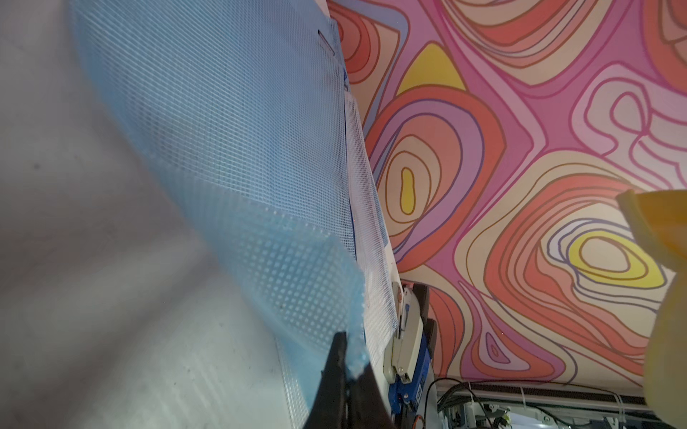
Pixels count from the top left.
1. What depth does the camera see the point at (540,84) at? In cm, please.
In camera coordinates, the point at (540,84) has a depth of 38.1 centimeters.
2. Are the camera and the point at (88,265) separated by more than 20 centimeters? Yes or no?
No
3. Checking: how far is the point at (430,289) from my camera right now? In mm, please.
From the lens, the point at (430,289) is about 559 millimeters away.
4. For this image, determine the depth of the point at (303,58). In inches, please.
In camera coordinates, the point at (303,58) has a depth of 9.8 inches.
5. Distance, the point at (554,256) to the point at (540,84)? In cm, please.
The actual distance between the point at (554,256) and the point at (540,84) is close to 29.1 centimeters.
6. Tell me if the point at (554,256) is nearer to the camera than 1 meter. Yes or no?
Yes
